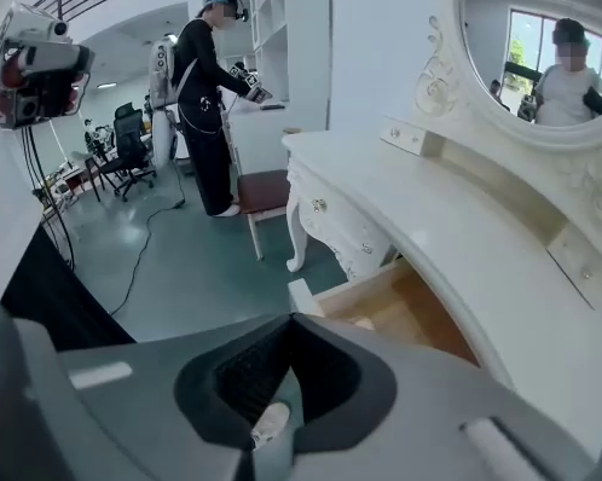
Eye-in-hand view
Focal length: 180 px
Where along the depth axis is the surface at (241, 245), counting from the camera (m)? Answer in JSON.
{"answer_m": 1.198}

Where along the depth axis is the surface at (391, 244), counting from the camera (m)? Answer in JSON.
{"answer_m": 0.291}

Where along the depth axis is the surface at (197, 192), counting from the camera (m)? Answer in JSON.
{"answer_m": 1.629}

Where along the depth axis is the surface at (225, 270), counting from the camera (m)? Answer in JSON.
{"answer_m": 1.072}

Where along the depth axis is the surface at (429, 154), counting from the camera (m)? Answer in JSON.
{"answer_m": 0.438}

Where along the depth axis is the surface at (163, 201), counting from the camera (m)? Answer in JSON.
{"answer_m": 1.547}

